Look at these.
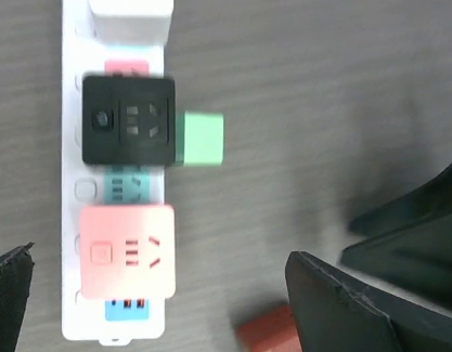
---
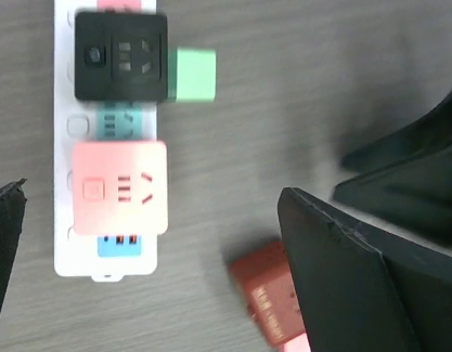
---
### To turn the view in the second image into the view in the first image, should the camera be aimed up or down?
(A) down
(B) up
B

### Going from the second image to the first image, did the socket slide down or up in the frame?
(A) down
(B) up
A

